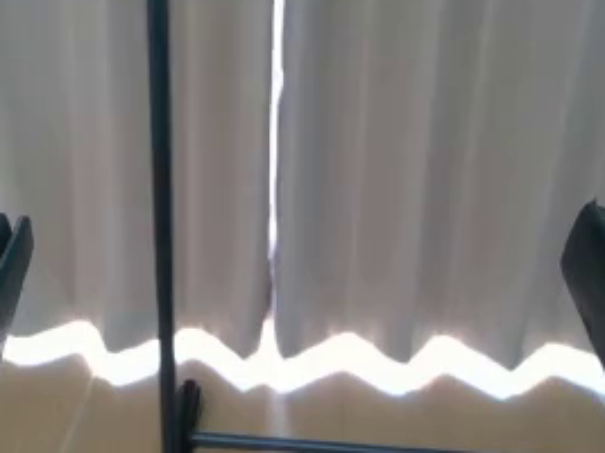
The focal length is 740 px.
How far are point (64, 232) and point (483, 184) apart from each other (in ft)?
2.165

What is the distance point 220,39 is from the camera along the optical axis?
1031 millimetres

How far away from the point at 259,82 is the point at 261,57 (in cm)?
3.4

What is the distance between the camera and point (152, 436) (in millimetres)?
1091

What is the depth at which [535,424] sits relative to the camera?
1162mm

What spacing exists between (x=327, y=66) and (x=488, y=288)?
43.4cm

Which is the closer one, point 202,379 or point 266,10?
point 266,10

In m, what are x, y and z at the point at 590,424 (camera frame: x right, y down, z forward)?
(0.438, 0.304, 1.168)

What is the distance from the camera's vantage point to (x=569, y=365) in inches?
49.30

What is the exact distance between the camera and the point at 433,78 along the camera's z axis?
1027mm

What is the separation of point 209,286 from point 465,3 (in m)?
0.579

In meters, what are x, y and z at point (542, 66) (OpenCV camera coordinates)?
(0.313, -0.210, 1.024)

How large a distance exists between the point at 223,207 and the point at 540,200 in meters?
0.463

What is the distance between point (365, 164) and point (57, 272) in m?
0.547

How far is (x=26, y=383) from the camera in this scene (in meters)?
1.167

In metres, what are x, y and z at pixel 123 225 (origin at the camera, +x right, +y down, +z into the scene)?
(-0.282, -0.003, 1.155)

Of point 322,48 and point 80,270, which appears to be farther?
point 80,270

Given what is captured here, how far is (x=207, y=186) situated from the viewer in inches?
45.00

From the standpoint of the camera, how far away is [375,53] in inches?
40.86

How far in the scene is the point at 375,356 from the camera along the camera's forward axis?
4.115 feet
